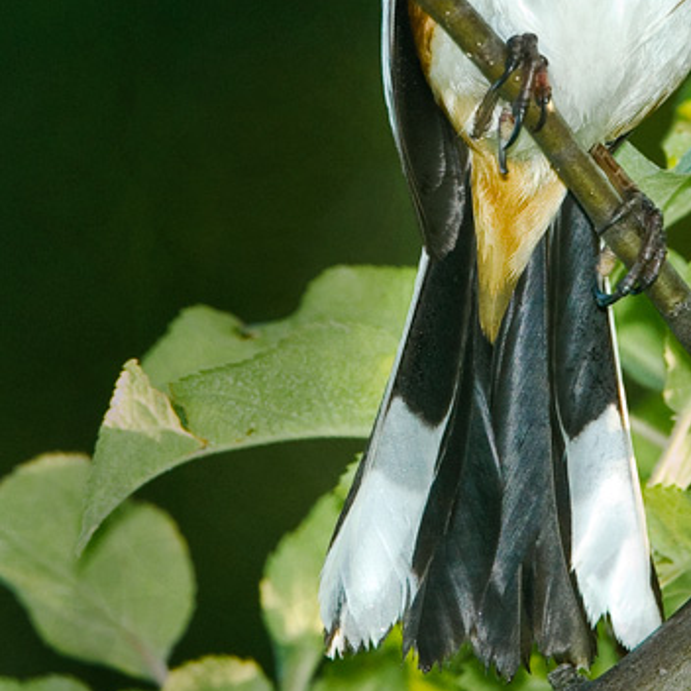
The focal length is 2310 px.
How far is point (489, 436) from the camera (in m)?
0.42
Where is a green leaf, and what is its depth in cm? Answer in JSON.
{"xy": [252, 381], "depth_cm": 33.8}
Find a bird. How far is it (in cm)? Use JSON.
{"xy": [509, 246], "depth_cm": 44.3}
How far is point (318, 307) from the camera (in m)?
0.35
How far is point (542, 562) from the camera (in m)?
0.40
